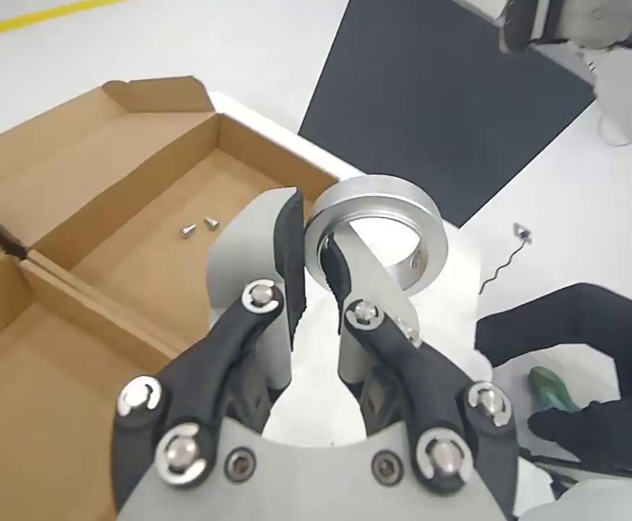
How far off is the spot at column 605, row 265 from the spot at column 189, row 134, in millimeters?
2617 millimeters
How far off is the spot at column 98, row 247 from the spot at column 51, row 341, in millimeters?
117 millimeters
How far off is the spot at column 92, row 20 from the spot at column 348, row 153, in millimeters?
1762 millimeters
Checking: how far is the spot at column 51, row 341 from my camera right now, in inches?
13.2 inches
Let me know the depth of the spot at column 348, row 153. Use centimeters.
129.7 centimeters
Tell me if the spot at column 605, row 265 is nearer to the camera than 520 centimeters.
yes
